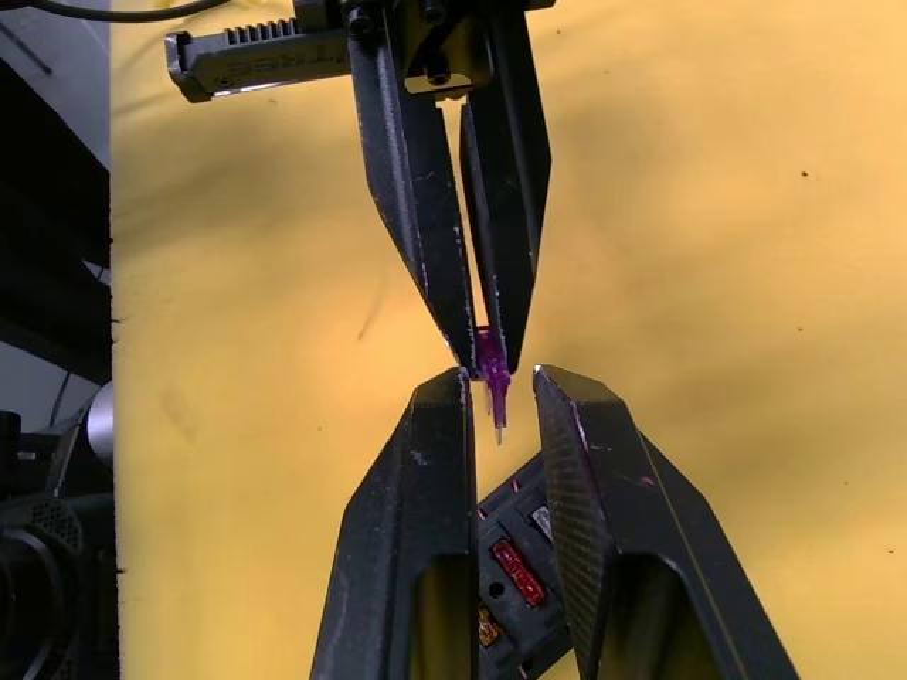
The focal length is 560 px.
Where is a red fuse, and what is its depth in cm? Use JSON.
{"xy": [517, 571], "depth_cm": 15.5}
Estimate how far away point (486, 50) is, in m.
0.110
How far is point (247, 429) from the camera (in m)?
0.218
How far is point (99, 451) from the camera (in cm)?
36.5
